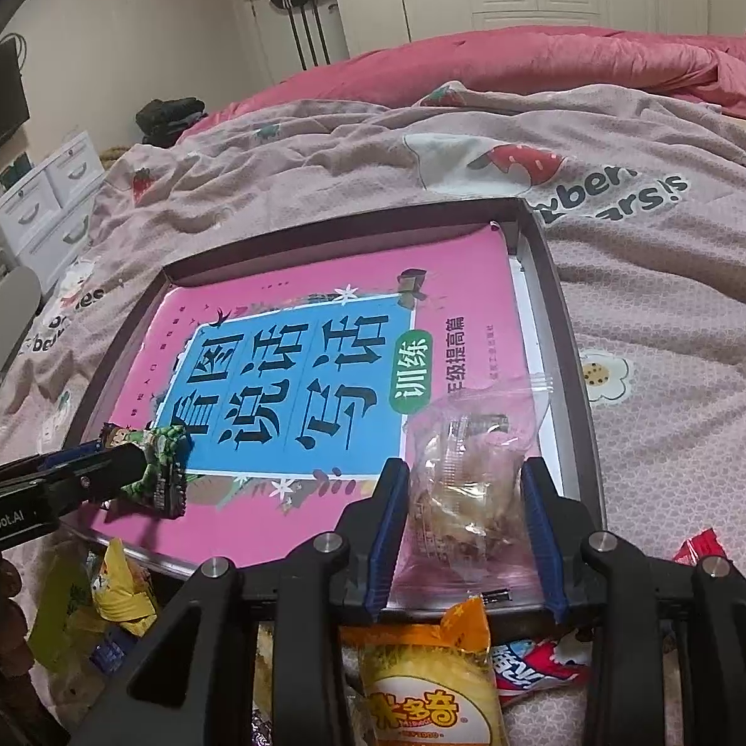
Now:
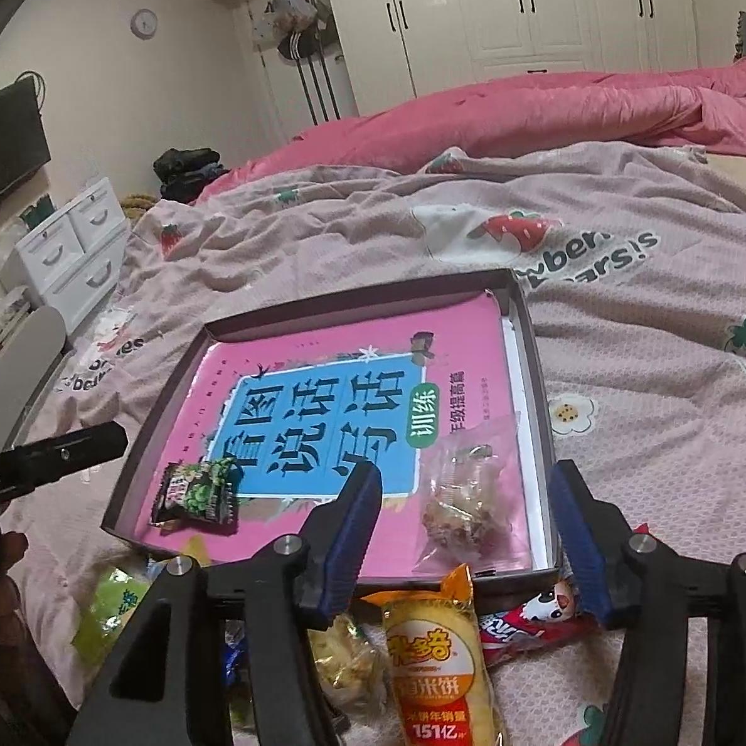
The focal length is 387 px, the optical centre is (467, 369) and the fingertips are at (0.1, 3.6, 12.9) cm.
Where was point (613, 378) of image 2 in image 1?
[650, 334]
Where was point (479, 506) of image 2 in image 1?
[497, 514]
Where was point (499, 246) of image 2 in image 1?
[505, 177]
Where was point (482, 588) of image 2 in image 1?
[495, 617]
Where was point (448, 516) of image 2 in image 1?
[451, 526]
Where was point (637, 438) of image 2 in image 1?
[680, 410]
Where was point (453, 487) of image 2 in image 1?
[459, 485]
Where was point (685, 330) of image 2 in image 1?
[727, 286]
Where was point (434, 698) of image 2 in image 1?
out of view
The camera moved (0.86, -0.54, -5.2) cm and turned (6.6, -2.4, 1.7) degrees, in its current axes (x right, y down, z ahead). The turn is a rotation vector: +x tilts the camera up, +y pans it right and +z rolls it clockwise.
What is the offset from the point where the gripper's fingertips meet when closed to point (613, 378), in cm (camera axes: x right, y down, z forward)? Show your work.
Match in image 1: (650, 334)
Lens distortion: too large to triangulate
Estimated depth: about 22.8 cm
Right of the camera: about 9.0 cm
Down from the camera: about 0.5 cm
Offset = (right, down, depth) - fingertips = (9.0, 0.5, 22.8) - (0.1, 3.6, 12.9) = (8.9, -3.1, 9.9) cm
Between the fingers? no
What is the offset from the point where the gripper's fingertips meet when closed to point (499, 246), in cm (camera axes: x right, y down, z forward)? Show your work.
Match in image 1: (505, 177)
Lens distortion: too large to triangulate
Estimated depth: about 34.9 cm
Right of the camera: about 2.9 cm
Down from the camera: about -11.6 cm
Offset = (right, down, depth) - fingertips = (2.9, -11.6, 34.9) - (0.1, 3.6, 12.9) = (2.8, -15.2, 22.0) cm
Between the fingers? no
